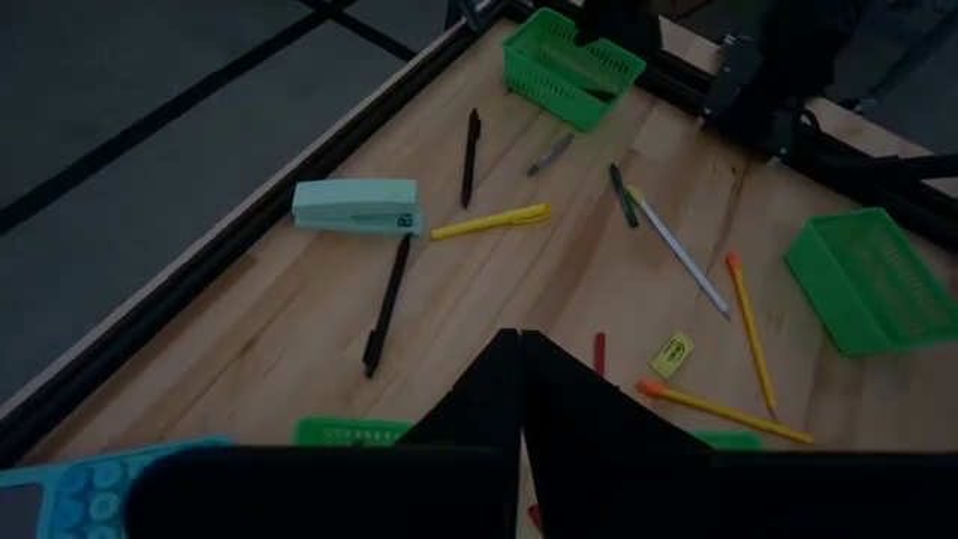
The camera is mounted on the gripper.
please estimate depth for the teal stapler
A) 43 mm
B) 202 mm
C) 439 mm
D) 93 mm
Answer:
C)
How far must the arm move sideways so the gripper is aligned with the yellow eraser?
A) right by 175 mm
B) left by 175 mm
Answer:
A)
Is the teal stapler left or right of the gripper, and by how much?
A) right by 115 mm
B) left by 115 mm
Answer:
B)
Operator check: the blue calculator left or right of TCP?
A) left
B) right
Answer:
A)
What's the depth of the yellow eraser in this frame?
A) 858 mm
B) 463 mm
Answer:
B)
